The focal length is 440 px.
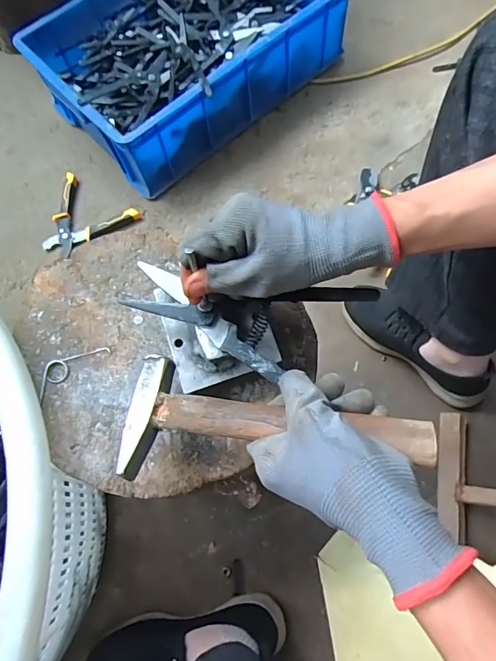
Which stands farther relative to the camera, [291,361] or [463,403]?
[463,403]

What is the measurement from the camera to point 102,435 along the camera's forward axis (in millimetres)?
359

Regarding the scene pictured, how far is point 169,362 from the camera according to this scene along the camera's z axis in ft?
1.105

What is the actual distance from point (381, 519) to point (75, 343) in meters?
0.287

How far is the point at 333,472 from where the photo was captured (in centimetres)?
23.8

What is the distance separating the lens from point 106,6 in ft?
2.640

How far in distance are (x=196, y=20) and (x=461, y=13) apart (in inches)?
22.24

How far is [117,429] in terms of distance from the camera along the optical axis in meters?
0.360

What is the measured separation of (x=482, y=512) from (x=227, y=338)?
19.77 inches

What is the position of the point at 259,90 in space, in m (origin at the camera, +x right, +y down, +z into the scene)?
(0.022, -0.433, 0.788)

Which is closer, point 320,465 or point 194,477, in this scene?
point 320,465

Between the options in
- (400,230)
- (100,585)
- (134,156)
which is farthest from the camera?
(134,156)

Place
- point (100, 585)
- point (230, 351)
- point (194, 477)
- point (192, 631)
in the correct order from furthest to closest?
point (100, 585) > point (192, 631) > point (194, 477) > point (230, 351)

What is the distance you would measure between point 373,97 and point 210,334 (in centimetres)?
74.4

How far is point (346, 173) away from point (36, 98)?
25.25 inches

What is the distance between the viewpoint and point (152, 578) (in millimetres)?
596

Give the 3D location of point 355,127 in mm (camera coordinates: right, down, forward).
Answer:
(201, -380, 817)

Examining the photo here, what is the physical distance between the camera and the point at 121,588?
593mm

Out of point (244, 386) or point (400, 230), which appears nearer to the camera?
point (400, 230)

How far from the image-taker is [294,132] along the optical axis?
828 millimetres

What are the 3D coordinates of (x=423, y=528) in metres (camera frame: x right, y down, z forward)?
(0.088, 0.099, 0.219)

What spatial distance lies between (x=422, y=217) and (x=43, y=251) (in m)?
0.692

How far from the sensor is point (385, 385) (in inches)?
26.35
